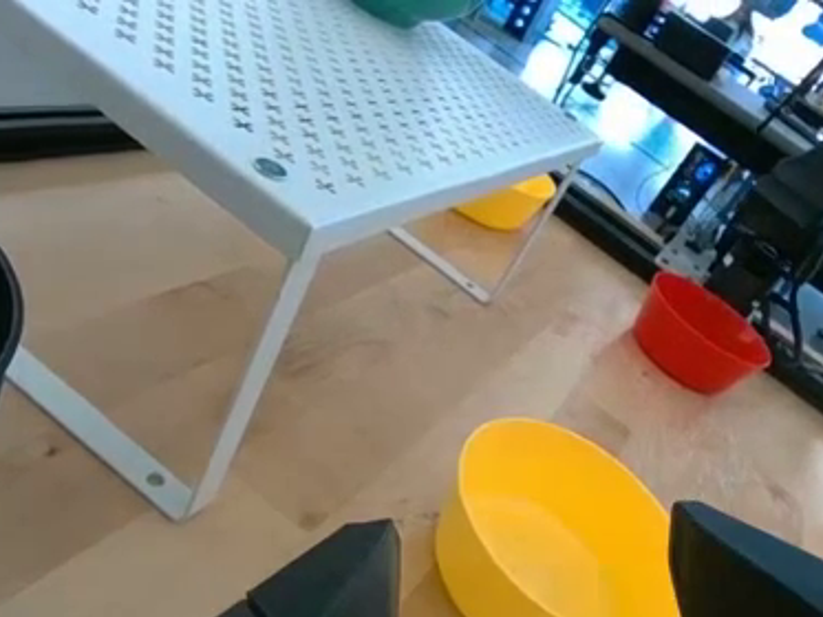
Compared with the fingertips, the top yellow bowl at [552, 527] sits off to the side by 0.035 meters right.
The along-axis distance from the fingertips to the top yellow bowl at [552, 527] works out to 0.223 meters.
